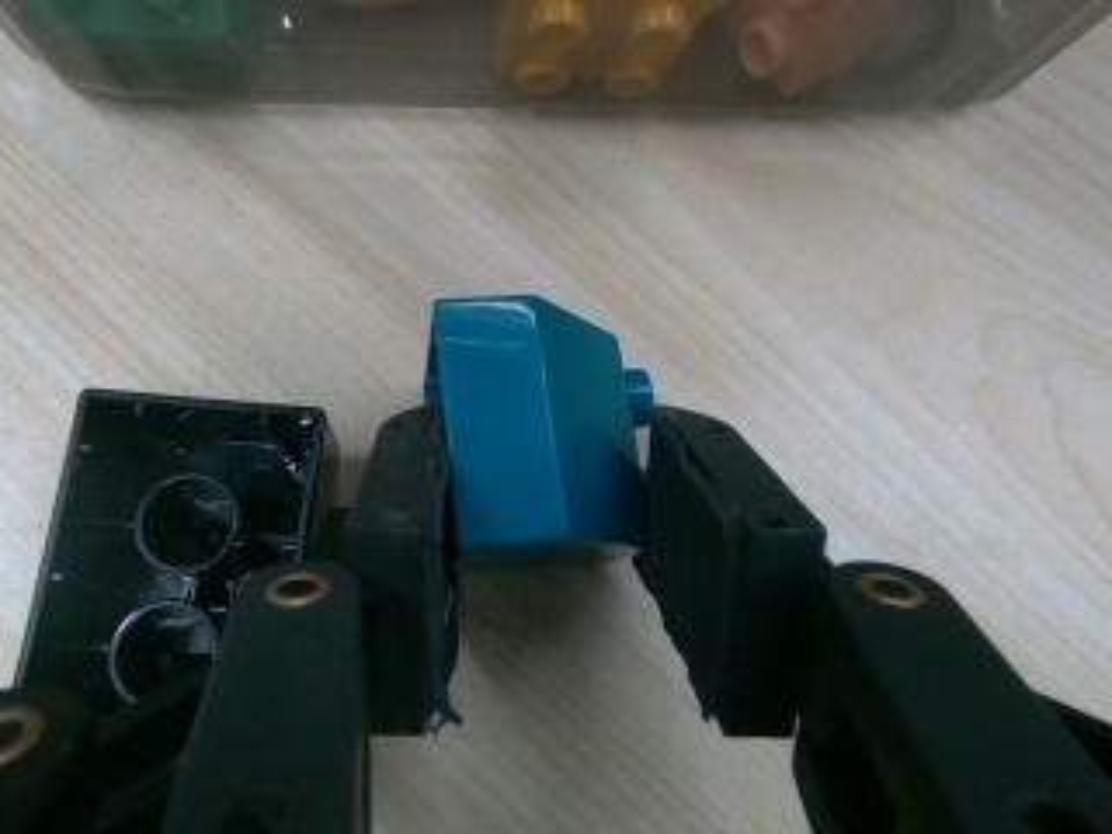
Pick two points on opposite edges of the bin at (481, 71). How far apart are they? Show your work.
Real span: about 17.4 cm
Edge pixels: (36, 57), (1051, 57)
Apparent span = 1051 - 36 = 1015 px
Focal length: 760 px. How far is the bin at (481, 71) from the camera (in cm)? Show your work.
Distance = focal length * real span / apparent span = 760 * 17.4 / 1015 = 13.0 cm
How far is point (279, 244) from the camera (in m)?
0.132
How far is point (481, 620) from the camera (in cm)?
11.6
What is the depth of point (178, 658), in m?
0.093
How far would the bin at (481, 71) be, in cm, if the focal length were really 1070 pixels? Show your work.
Distance = focal length * real span / apparent span = 1070 * 17.4 / 1015 = 18.3 cm
